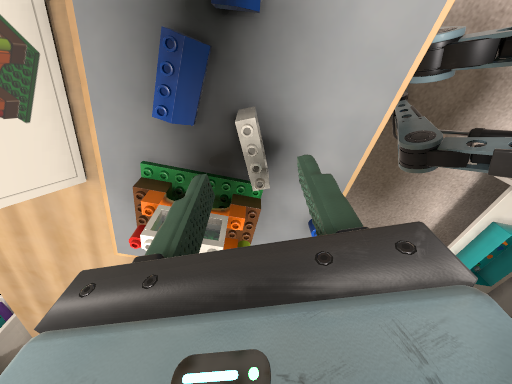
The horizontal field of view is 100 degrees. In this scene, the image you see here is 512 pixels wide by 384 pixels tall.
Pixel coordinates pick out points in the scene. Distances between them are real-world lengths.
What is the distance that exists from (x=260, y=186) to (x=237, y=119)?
0.06m

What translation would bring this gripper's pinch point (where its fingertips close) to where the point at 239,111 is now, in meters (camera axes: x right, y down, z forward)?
(-0.013, -0.059, 0.035)

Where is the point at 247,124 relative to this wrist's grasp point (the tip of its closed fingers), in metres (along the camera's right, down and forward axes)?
(-0.005, -0.040, 0.008)

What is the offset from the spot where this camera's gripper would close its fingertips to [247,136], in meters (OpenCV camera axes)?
(-0.005, -0.032, 0.011)

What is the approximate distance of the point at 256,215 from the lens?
0.22 m

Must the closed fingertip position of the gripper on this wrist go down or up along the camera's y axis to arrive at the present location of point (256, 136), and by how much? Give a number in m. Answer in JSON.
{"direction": "up", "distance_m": 0.033}

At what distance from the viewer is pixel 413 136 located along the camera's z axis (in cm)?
57.5

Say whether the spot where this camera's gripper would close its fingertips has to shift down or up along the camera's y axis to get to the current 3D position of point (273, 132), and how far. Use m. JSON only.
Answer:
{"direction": "up", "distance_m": 0.046}

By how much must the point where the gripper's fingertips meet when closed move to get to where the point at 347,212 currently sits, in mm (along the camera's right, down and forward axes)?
(39, 19, -64)

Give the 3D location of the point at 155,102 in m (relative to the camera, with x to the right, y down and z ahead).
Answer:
(-0.080, -0.071, 0.172)

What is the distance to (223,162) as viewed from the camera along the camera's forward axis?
222 millimetres

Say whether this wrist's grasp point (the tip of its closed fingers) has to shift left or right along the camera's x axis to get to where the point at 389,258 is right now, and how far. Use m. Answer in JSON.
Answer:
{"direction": "right", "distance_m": 0.035}

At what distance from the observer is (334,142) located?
0.21 m

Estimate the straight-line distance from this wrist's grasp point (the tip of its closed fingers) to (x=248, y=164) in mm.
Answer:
31

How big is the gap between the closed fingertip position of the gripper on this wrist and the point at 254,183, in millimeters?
36

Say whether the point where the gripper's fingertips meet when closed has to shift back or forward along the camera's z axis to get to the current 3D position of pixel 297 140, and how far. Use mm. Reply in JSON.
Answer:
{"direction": "forward", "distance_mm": 56}

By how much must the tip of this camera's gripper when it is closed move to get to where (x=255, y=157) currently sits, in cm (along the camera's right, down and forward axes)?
(0.1, -1.8, 2.5)

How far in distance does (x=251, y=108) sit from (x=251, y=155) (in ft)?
0.15

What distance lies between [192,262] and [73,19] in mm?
209

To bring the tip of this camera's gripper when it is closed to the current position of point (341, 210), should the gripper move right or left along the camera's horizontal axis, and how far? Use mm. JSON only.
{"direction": "right", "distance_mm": 37}
